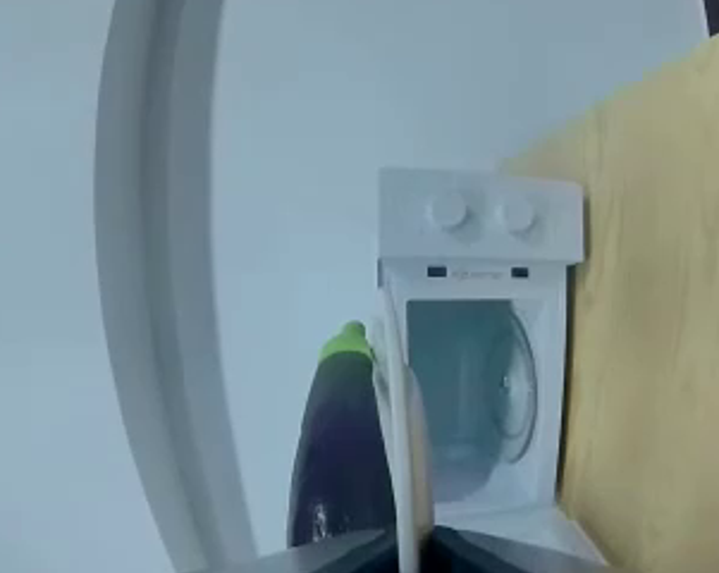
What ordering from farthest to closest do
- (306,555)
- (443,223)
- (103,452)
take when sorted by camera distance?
1. (103,452)
2. (443,223)
3. (306,555)

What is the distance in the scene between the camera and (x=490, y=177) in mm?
376

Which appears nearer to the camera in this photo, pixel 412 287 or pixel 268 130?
pixel 412 287

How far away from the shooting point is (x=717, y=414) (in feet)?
0.61

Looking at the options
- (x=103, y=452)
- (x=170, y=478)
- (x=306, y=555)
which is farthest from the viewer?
(x=170, y=478)

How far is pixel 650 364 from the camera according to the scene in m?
0.27

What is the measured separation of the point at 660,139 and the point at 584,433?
1.150ft

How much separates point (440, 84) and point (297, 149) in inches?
12.27

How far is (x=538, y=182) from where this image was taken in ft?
1.23

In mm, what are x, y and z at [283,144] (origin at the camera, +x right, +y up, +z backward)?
(-154, 282, -716)

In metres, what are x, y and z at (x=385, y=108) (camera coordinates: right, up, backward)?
(0.044, 0.355, -0.699)

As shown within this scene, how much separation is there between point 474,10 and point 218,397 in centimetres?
100.3

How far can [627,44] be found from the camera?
0.65 m

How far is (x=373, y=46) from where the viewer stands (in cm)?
68.6

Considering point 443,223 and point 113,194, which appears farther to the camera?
point 113,194

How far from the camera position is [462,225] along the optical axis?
0.37m

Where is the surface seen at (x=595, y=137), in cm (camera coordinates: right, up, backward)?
(27.2, 18.9, -36.8)

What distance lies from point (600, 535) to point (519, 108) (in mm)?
775

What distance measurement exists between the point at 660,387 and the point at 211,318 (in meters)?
0.78

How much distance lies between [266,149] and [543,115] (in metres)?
0.57

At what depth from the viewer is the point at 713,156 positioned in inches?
8.03

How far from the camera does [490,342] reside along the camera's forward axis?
0.60 m

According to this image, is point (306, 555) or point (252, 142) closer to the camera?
point (306, 555)
